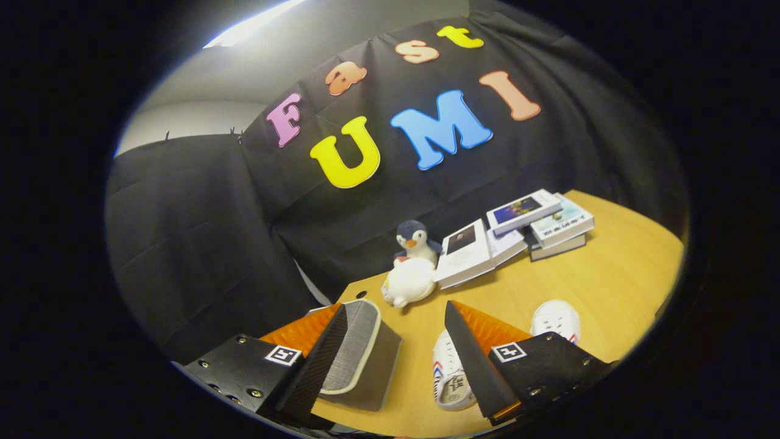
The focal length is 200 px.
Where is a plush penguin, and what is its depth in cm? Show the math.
Position in the image: (423, 249)
Edge pixels: (398, 242), (437, 243)
Span in the image = √((437 − 398)² + (243 − 242)²) = 39 px
True span ≈ 13.2 cm
Distance from the camera = focal length × true span / span in the image = 200 × 13.2 / 39 = 67.7 cm
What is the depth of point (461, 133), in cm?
71.2
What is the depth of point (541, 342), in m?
0.061
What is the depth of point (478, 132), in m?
0.692
